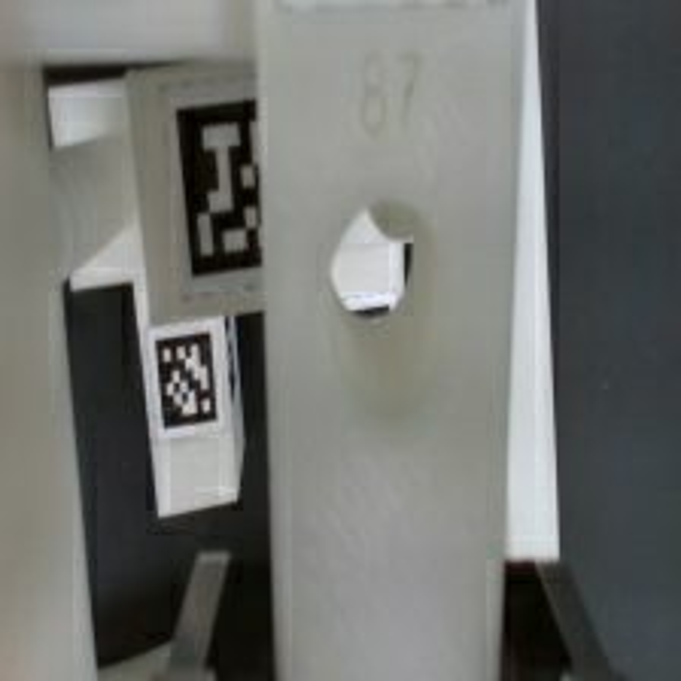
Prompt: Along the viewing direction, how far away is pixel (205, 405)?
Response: 18.4 cm

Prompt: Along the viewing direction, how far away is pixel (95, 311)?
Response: 20.3 cm

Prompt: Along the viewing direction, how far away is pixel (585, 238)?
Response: 21.3 cm

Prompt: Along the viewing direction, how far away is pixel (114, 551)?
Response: 22.0 cm

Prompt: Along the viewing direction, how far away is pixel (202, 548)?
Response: 22.3 cm

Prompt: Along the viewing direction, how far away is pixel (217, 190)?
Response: 11.0 cm

